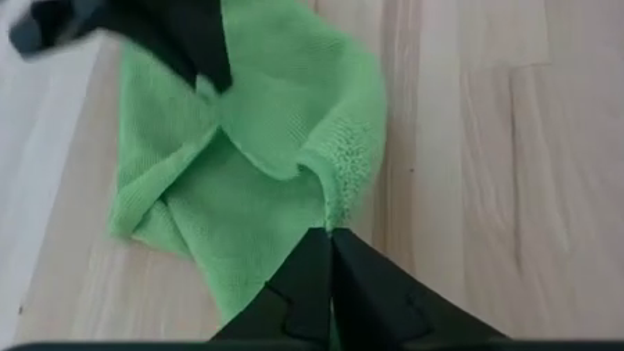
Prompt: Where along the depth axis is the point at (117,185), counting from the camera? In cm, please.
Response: Approx. 28 cm.

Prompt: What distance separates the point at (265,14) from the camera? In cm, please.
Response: Approx. 30 cm.

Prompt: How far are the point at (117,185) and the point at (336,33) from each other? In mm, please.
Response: Approx. 169 mm.

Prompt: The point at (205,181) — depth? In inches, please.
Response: Approx. 11 in.

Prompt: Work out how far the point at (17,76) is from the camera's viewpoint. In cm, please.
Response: Approx. 38 cm.

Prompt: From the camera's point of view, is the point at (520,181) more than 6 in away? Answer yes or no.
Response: Yes.

